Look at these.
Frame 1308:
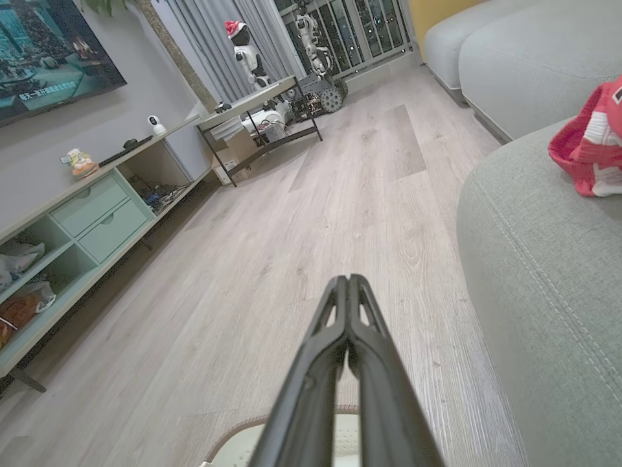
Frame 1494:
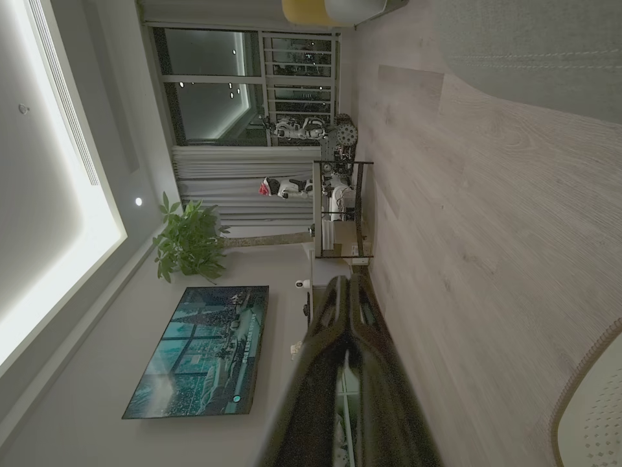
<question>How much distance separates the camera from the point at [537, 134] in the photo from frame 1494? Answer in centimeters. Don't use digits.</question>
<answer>Sixty-three centimetres</answer>
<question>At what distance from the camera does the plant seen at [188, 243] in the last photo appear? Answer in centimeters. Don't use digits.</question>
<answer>Three hundred thirty-four centimetres</answer>
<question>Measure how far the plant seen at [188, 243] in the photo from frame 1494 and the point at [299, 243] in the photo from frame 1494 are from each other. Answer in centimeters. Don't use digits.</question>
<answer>One hundred twelve centimetres</answer>
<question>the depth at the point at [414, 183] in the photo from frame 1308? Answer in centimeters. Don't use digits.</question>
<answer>One hundred eighteen centimetres</answer>
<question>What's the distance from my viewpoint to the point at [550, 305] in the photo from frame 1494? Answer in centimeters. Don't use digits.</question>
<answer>Sixty centimetres</answer>
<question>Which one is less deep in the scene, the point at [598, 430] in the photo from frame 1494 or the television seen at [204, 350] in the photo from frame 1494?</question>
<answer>The point at [598, 430] in the photo from frame 1494</answer>
